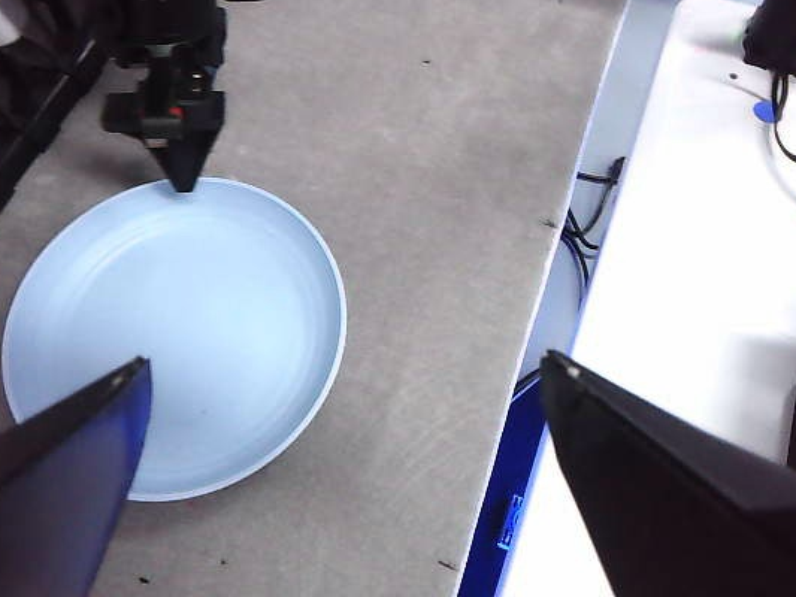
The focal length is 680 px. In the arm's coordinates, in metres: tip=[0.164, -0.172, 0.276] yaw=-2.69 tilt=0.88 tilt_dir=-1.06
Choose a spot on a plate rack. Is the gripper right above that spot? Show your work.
Plate rack: at (6, 163)
Spot straight below the gripper: (385, 537)
Offset right in the picture ≈ -0.248 m
Offset up in the picture ≈ 0.233 m
Picture right, in the arm's axes = (cos(yaw), sin(yaw)) = (cos(-2.69), sin(-2.69)) = (-0.900, -0.436)
Picture up, in the arm's axes = (-sin(yaw), cos(yaw)) = (0.436, -0.900)
Move = offset right × picture right + offset up × picture up = -0.248 × (-0.900, -0.436) + 0.233 × (0.436, -0.900) = (0.325, -0.102) m
New position = tip + move = (0.164, -0.172) + (0.325, -0.102) = (0.489, -0.274) m
Length of the move = √(0.325² + (-0.102)²) = 0.341 m
Lined up (within 0.02 m)? 0.341 ≥ 0.02, so no
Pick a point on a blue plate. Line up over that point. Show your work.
Blue plate: at (172, 330)
Spot straight below the gripper: (385, 537)
Offset right in the picture ≈ -0.127 m
Offset up in the picture ≈ 0.116 m
Picture right, in the arm's axes = (cos(yaw), sin(yaw)) = (cos(-2.69), sin(-2.69)) = (-0.900, -0.436)
Picture up, in the arm's axes = (-sin(yaw), cos(yaw)) = (0.436, -0.900)
Move = offset right × picture right + offset up × picture up = -0.127 × (-0.900, -0.436) + 0.116 × (0.436, -0.900) = (0.165, -0.049) m
New position = tip + move = (0.164, -0.172) + (0.165, -0.049) = (0.329, -0.221) m
Length of the move = √(0.165² + (-0.049)²) = 0.172 m
Lined up already (within 0.02 m)? 0.172 ≥ 0.02, so no
